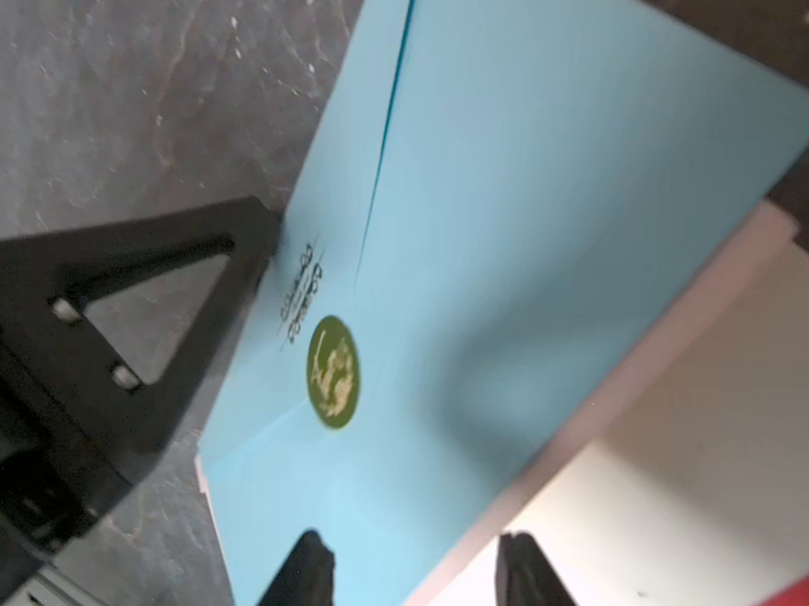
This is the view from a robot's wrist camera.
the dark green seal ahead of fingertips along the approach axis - 6.5 centimetres.
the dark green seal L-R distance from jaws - Left 2.8 centimetres.
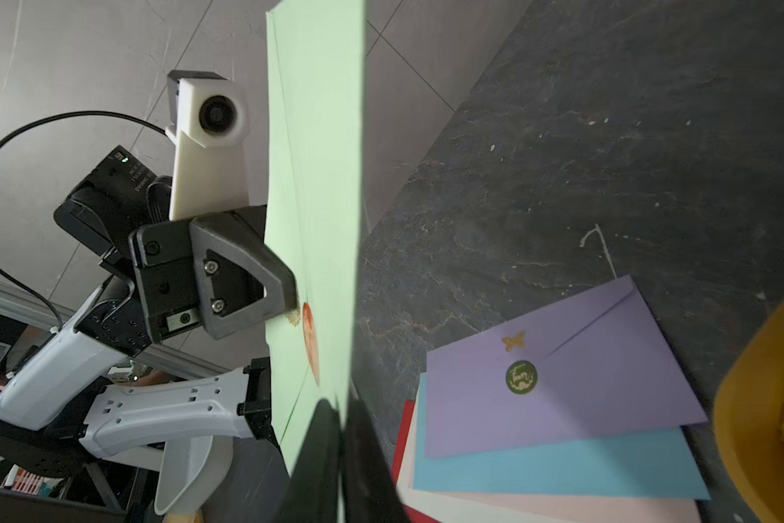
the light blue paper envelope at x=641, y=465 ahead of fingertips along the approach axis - 7.6 centimetres.
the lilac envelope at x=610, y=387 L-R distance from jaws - Right 20.4 centimetres.
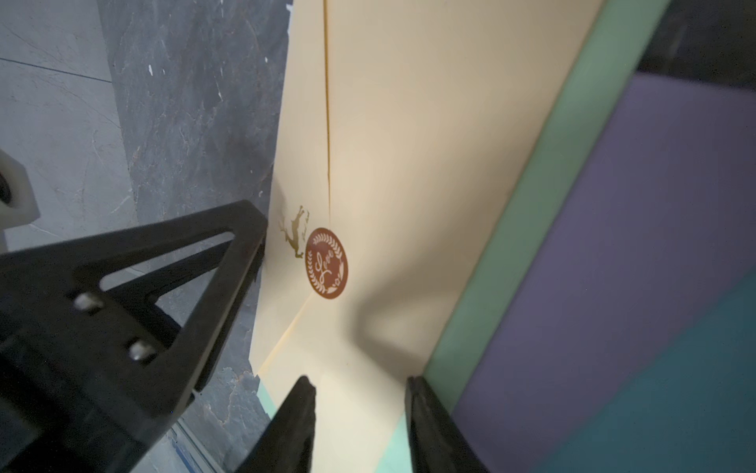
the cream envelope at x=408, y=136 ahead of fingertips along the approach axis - 3.1 centimetres.
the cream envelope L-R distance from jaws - Right 1.4 centimetres.
